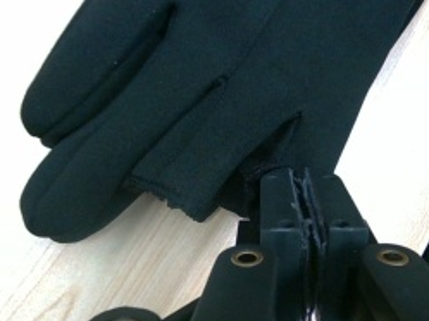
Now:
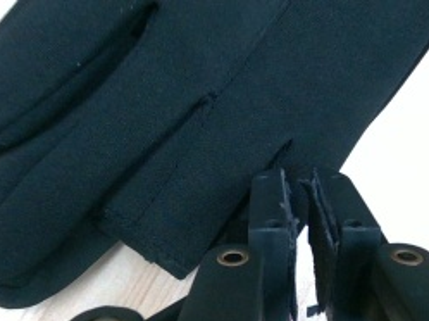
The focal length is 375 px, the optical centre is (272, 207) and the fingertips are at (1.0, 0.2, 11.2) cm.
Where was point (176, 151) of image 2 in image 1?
[194, 123]
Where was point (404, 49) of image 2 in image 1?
[386, 30]
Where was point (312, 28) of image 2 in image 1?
[310, 12]
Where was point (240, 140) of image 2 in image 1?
[249, 113]
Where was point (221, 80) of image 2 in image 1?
[231, 63]
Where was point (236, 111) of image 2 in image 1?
[246, 88]
